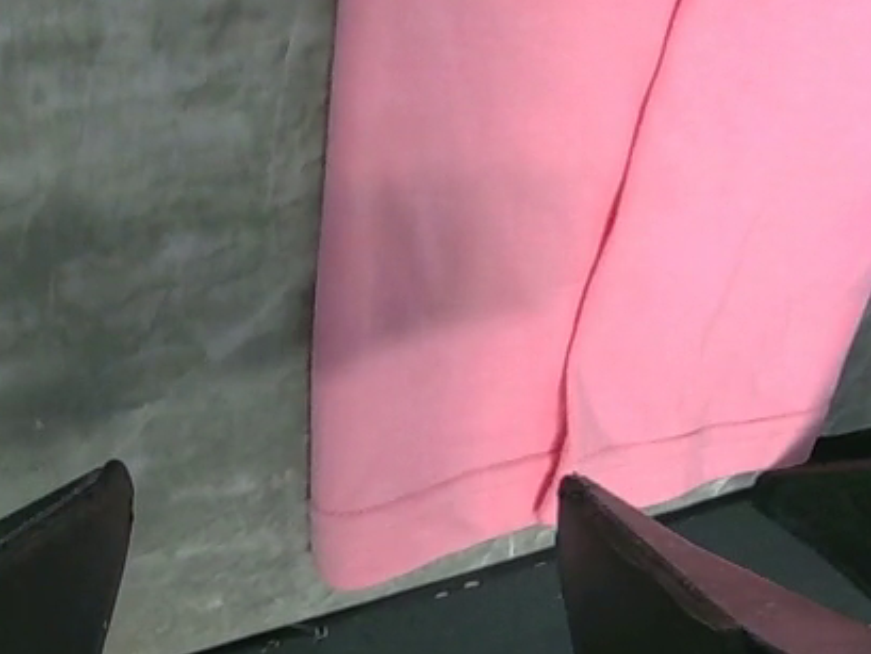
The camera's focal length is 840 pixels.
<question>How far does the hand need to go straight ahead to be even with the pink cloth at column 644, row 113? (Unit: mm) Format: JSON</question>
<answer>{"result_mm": 98}</answer>
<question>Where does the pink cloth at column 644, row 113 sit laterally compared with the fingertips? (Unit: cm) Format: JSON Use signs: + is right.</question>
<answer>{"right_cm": 6.9}</answer>
